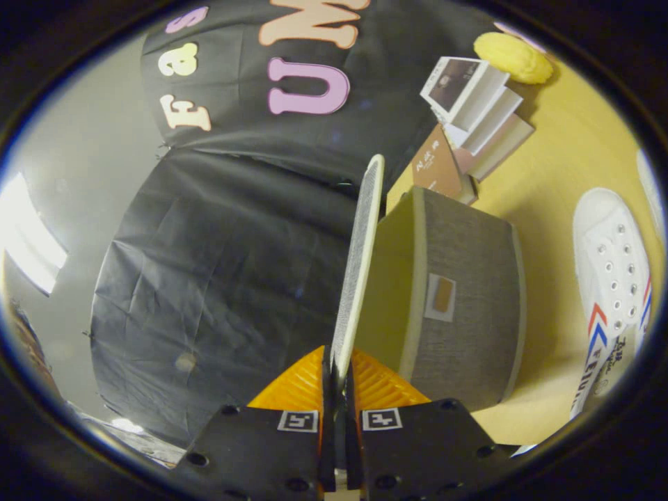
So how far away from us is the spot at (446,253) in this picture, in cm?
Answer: 18.3 cm
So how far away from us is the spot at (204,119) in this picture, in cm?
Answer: 78.0 cm
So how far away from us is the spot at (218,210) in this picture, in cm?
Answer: 96.7 cm
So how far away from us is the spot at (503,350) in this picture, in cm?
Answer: 16.8 cm
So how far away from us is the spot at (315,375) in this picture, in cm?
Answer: 9.9 cm
